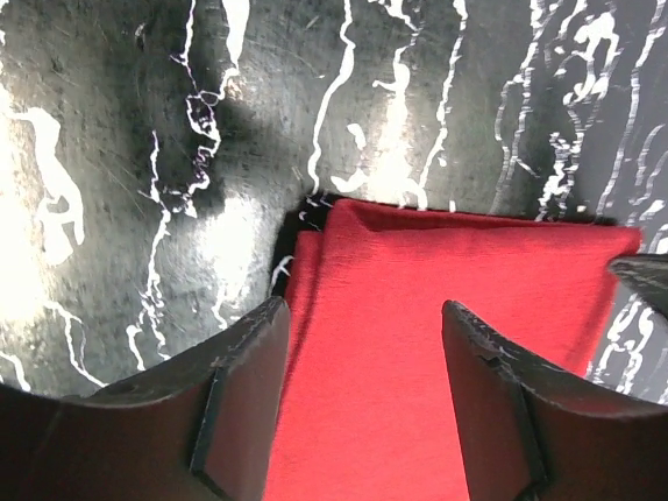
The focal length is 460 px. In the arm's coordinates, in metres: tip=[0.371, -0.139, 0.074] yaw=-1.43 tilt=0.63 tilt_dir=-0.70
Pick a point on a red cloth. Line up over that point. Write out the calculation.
Red cloth: pixel (366, 453)
Spot straight below the gripper: (316, 252)
Gap right in the picture ~ 0.031 m
Gap up in the picture ~ -0.152 m
Picture right, in the arm's axes = (cos(yaw), sin(yaw)) = (cos(-1.43), sin(-1.43)) = (0.140, -0.990)
Picture up, in the arm's axes = (-sin(yaw), cos(yaw)) = (0.990, 0.140)
Move = gap right * picture right + gap up * picture up = 0.031 * (0.140, -0.990) + (-0.152) * (0.990, 0.140) = (-0.146, -0.052) m
New position = tip + move = (0.371, -0.139) + (-0.146, -0.052) = (0.225, -0.191) m
Distance to move = sqrt((-0.146)**2 + (-0.052)**2) = 0.155 m
Lined up to begin with (within 0.02 m)? 0.155 >= 0.02, so no
